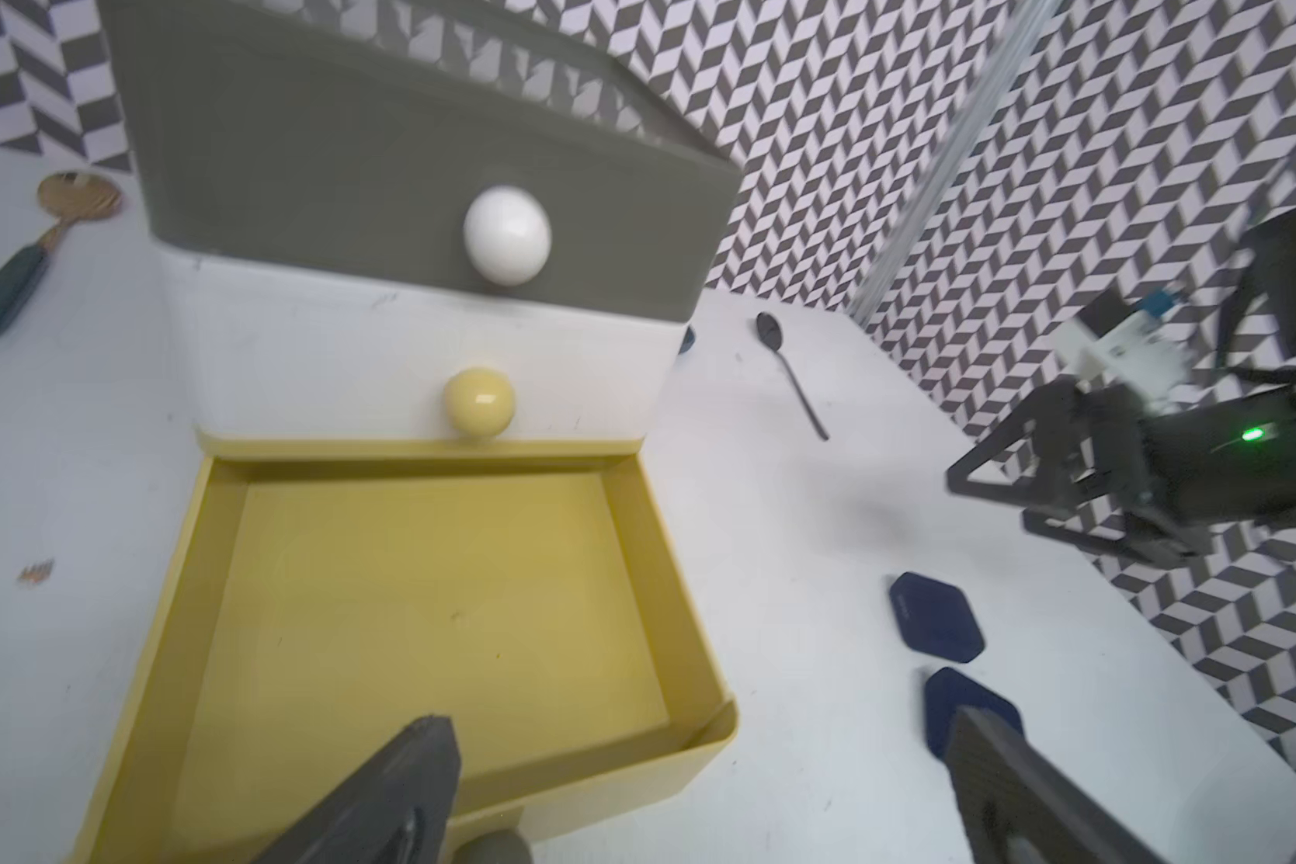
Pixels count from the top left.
the white knob est. width ... 3.0 centimeters
the white knob depth estimate ... 18.1 centimeters
